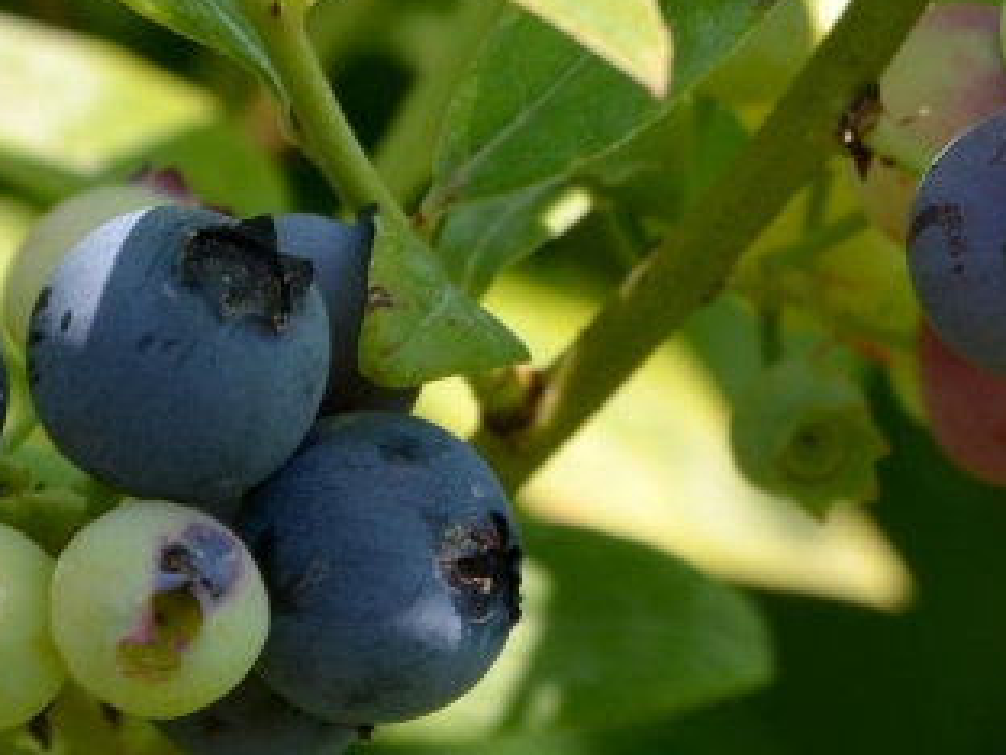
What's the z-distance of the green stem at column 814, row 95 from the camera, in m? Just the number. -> 0.219
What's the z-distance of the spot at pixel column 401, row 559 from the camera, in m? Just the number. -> 0.202
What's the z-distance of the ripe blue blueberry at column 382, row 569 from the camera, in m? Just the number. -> 0.202
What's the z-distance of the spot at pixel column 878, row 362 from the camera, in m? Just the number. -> 0.248
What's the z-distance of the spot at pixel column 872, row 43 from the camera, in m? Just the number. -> 0.217
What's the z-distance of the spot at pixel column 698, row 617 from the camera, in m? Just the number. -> 0.268
